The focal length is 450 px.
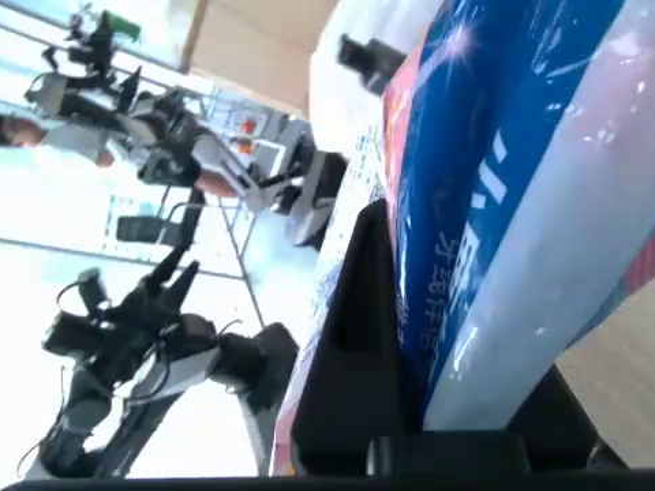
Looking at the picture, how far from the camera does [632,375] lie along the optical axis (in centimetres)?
30.0

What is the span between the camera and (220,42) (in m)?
0.876

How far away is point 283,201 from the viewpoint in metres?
2.399

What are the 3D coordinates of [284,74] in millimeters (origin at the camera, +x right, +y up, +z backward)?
(-87, 359, -937)

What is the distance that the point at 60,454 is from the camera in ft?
2.145

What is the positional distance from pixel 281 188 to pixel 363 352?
2319mm

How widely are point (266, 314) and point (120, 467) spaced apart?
7.523ft

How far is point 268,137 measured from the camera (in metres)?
3.454

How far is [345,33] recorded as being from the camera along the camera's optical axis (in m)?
0.565

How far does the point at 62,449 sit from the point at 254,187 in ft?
5.266

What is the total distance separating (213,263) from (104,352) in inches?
123.17

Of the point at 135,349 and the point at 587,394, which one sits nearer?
the point at 587,394

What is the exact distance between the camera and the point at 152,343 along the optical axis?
645 millimetres

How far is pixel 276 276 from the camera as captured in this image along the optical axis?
9.839 feet

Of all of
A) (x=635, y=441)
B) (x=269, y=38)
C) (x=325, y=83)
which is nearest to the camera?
(x=635, y=441)

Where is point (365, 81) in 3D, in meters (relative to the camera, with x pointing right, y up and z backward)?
(0.047, 0.200, -0.537)

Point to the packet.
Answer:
(547, 177)

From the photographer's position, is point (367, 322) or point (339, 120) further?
point (339, 120)
